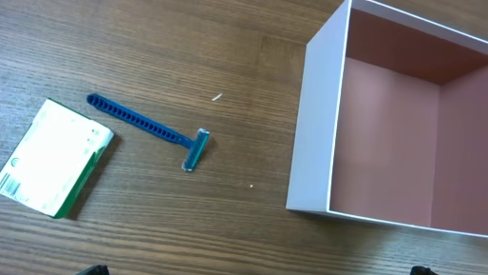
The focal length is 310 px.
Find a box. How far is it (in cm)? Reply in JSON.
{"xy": [403, 147], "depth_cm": 37.1}
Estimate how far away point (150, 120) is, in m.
0.292
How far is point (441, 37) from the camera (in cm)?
29.8
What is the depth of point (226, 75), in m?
0.325
